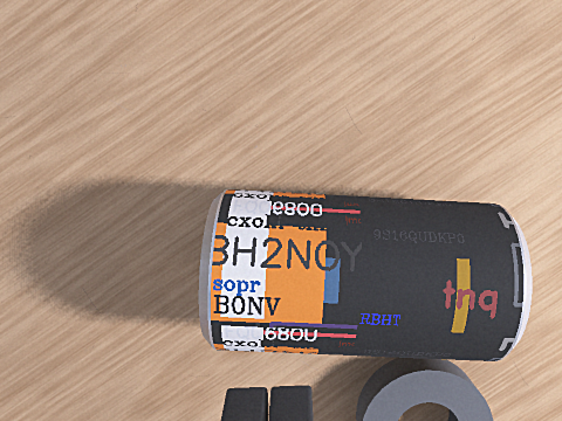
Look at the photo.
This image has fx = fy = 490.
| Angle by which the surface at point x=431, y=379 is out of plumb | 90° |
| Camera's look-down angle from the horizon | 83° |
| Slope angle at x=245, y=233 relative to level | 37° |
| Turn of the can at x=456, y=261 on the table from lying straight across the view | 3° |
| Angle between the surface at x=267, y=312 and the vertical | 76° |
